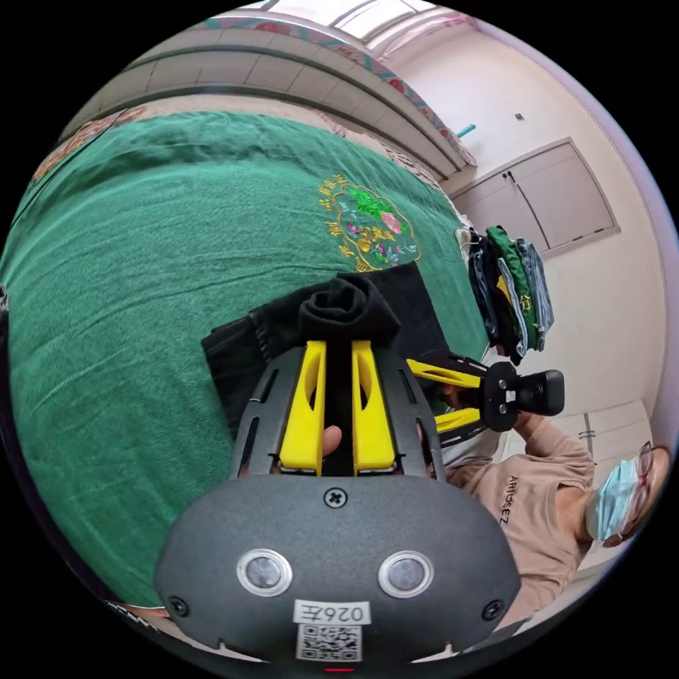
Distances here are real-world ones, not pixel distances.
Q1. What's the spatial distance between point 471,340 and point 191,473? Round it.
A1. It comes to 28 inches.

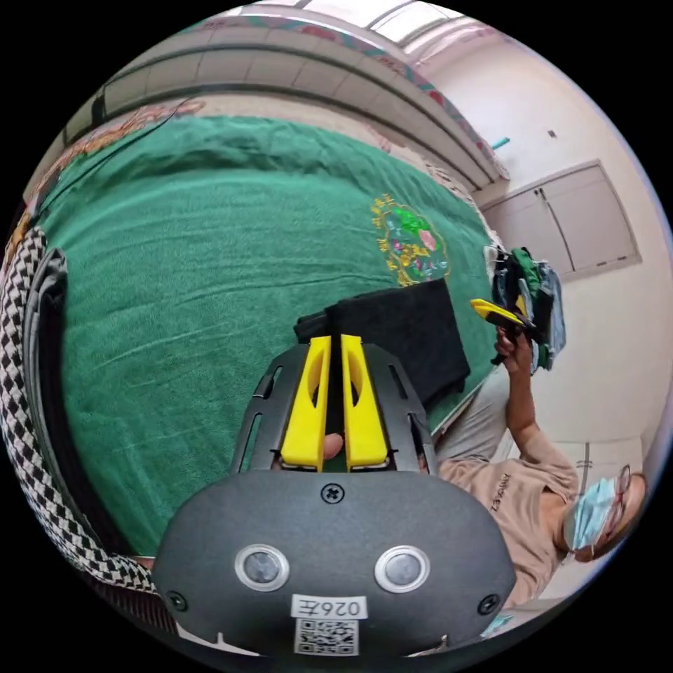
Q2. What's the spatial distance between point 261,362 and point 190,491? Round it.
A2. It comes to 8 inches.

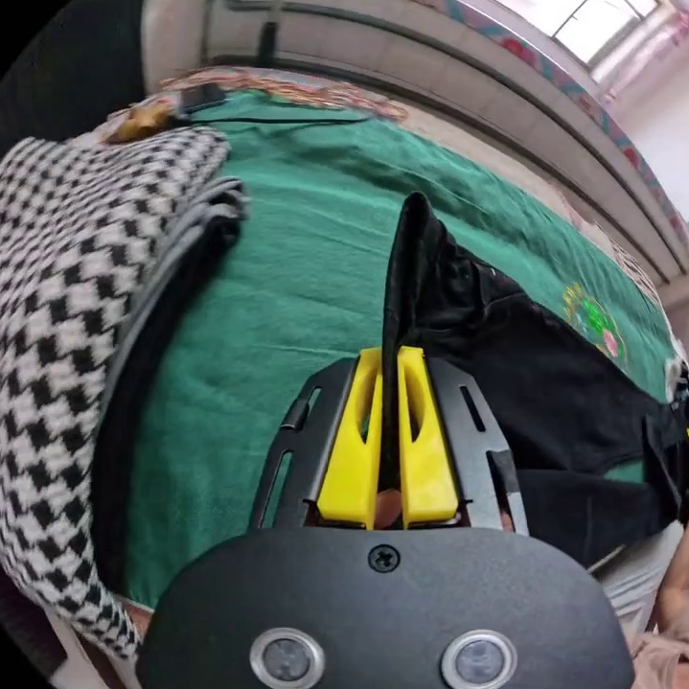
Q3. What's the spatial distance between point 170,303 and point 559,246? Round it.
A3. It comes to 29 inches.

